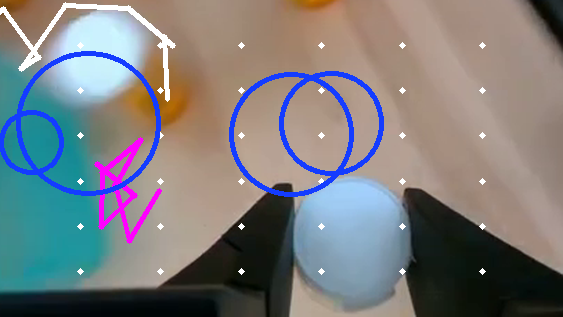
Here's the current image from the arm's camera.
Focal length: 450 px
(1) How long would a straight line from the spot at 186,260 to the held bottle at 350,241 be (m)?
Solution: 0.180 m
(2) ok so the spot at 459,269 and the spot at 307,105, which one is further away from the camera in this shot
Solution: the spot at 307,105
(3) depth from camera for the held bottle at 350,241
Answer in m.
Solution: 0.094 m
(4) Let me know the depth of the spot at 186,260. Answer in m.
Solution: 0.257 m
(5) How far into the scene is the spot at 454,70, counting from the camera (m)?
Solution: 0.245 m
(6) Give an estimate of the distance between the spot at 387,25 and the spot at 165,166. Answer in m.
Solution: 0.157 m
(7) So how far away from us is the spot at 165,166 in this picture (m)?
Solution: 0.272 m
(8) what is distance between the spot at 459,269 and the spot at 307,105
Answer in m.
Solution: 0.198 m
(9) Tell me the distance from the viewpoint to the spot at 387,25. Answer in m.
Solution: 0.260 m
